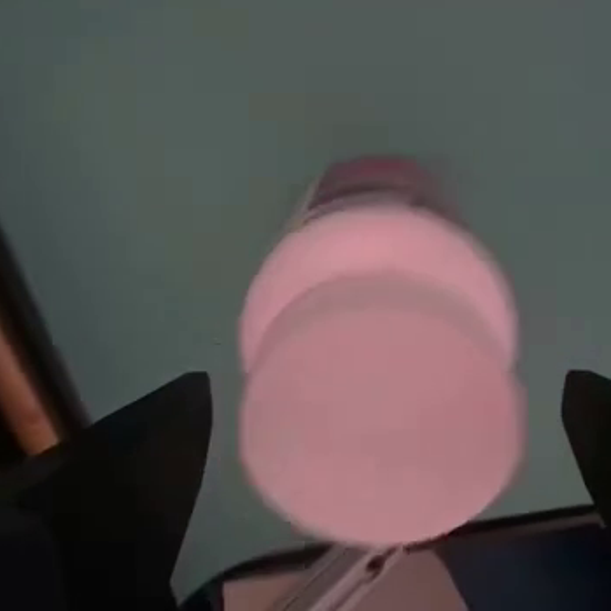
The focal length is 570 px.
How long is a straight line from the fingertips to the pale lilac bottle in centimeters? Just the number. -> 1.1
